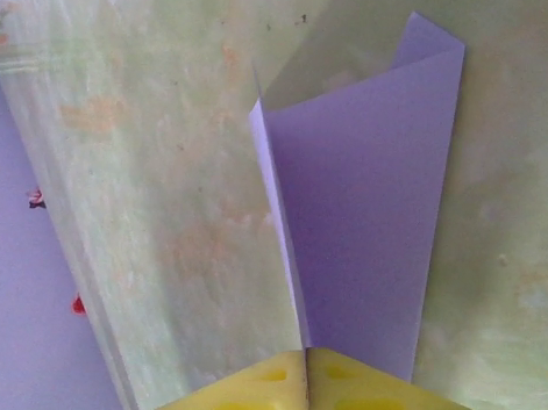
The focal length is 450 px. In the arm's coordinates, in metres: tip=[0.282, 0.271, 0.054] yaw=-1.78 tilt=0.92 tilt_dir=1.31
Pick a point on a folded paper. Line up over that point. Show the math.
Folded paper: pixel (369, 229)
Going straight down, the gripper lands at: (432, 296)
Error right in the picture ≈ -0.018 m
Error up in the picture ≈ 0.014 m
Picture right, in the arm's axes = (cos(yaw), sin(yaw)) = (cos(-1.78), sin(-1.78)) = (-0.208, -0.978)
Picture up, in the arm's axes = (-sin(yaw), cos(yaw)) = (0.978, -0.208)
Move = error right * picture right + error up * picture up = -0.018 * (-0.208, -0.978) + 0.014 * (0.978, -0.208) = (0.017, 0.015) m
Target = tip + move = (0.282, 0.271) + (0.017, 0.015) = (0.299, 0.286) m
Length of the move = sqrt(0.017^2 + 0.015^2) = 0.023 m
Lined up before moving (within 0.02 m)? 0.023 >= 0.02, so no
